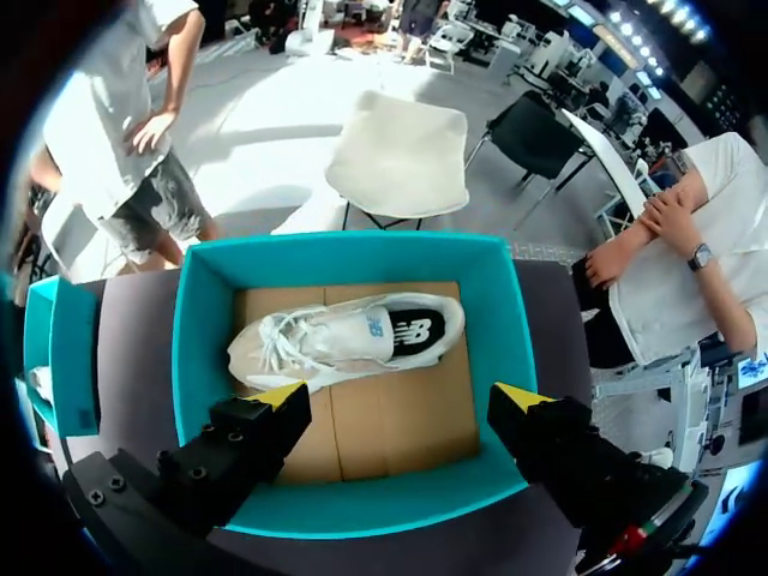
How wide does the hand have to open to take the shoe at (388, 333) in cm? Roughly is fine.
Answer:
8
Which of the two, the teal shoebox at (417, 498) or the insole at (420, 327), is further from the camera?
Answer:
insole
